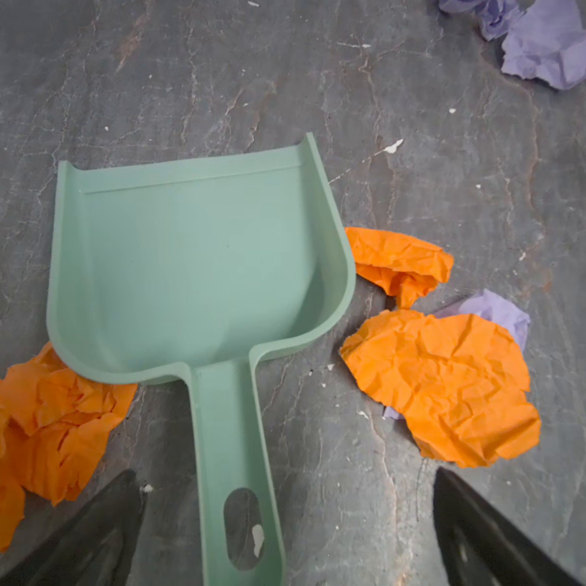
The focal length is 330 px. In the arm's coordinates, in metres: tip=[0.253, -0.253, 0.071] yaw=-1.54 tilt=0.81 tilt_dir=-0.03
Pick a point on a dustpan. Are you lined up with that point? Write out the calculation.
Dustpan: at (202, 261)
Where the gripper would land if lowered straight down: (277, 462)
Offset right in the image ≈ -0.042 m
Offset up in the image ≈ 0.096 m
Image right, in the arm's axes = (cos(yaw), sin(yaw)) = (cos(-1.54), sin(-1.54)) = (0.031, -1.000)
Image up, in the arm's axes = (-sin(yaw), cos(yaw)) = (1.000, 0.031)
Move = offset right × image right + offset up × image up = -0.042 × (0.031, -1.000) + 0.096 × (1.000, 0.031) = (0.095, 0.045) m
Target = tip + move = (0.253, -0.253) + (0.095, 0.045) = (0.348, -0.208) m
Distance to move = √(0.095² + 0.045²) = 0.105 m
Lined up (within 0.02 m)? 0.105 ≥ 0.02, so no
